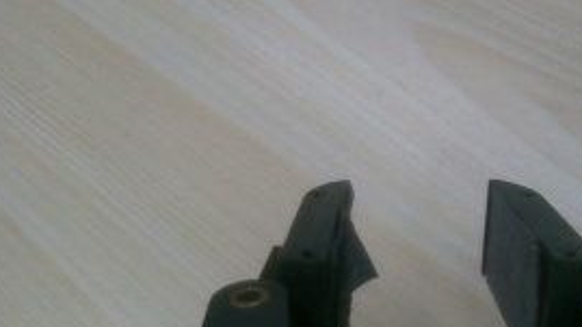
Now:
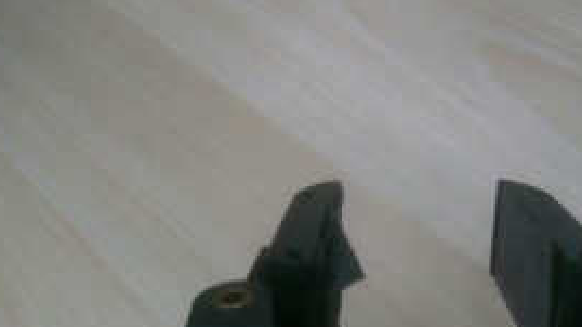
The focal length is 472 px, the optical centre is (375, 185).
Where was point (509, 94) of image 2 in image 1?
[441, 76]
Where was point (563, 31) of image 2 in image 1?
[493, 13]
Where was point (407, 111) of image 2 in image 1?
[342, 96]
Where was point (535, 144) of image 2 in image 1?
[465, 125]
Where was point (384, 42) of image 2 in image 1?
[319, 26]
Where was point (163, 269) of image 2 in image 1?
[104, 260]
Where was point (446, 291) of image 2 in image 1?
[380, 272]
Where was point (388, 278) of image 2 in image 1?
hidden
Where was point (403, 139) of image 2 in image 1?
[338, 124]
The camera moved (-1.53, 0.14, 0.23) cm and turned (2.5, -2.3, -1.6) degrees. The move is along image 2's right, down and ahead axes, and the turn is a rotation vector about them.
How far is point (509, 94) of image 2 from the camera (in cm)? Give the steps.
In image 1: (441, 76)
Lens distortion: small
Corrected for the turn = (441, 76) rotated by (-2.5, 2.3, 1.6) degrees = (462, 99)
Parallax in x = 462 - 509 = -47 px
Pixels from centre = 462 - 375 = 87 px
Depth = (focal length × move right - pixels from centre × move ahead) / parallax = (472 × (-1.53) - 87 × 0.23) / (-47) = (-722.16 - 20.01) / (-47) = -742.17 / (-47) = 15.8 cm
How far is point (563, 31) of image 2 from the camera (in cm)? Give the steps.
In image 1: (493, 13)
Lens distortion: small
Corrected for the turn = (493, 13) rotated by (-2.5, 2.3, 1.6) degrees = (516, 38)
Parallax in x = 516 - 563 = -47 px
Pixels from centre = 516 - 375 = 141 px
Depth = (focal length × move right - pixels from centre × move ahead) / parallax = (472 × (-1.53) - 141 × 0.23) / (-47) = (-722.16 - 32.43) / (-47) = -754.59 / (-47) = 16.1 cm
